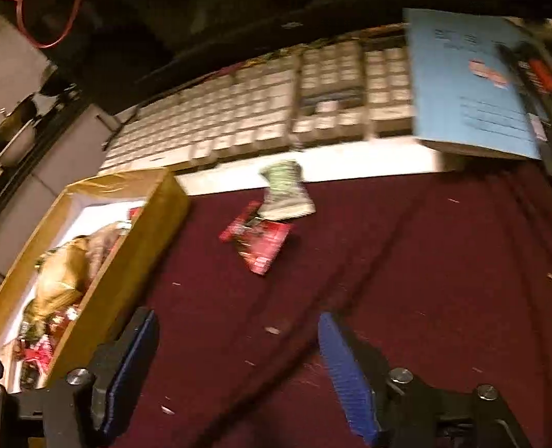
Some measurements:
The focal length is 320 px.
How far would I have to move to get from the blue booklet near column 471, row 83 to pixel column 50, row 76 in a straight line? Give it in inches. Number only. 58.8
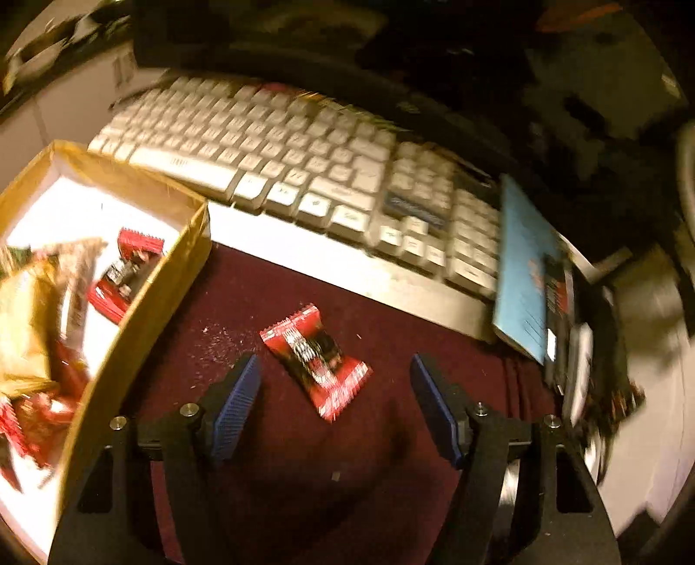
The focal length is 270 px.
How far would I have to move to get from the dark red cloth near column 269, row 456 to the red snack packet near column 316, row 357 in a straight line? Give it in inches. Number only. 2.5
